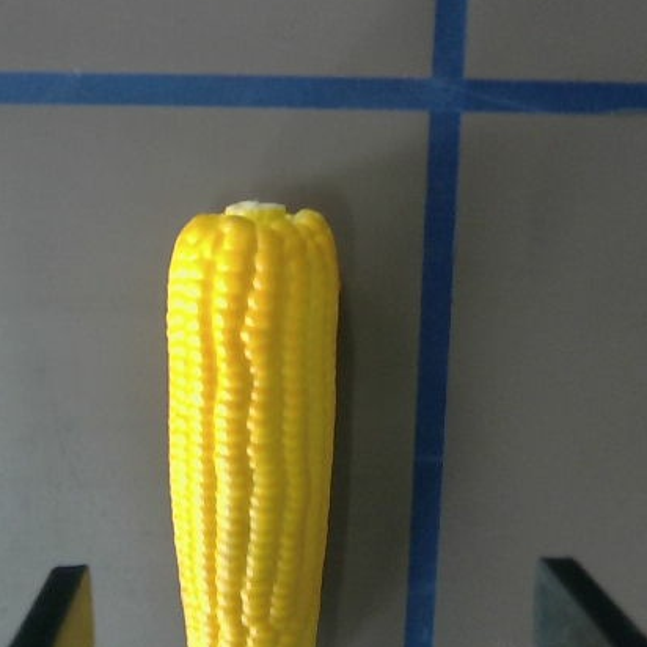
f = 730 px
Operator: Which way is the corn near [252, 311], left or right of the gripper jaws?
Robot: left
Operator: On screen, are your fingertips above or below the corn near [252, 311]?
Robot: below
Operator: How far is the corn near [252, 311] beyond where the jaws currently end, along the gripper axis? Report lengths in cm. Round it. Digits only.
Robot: 3
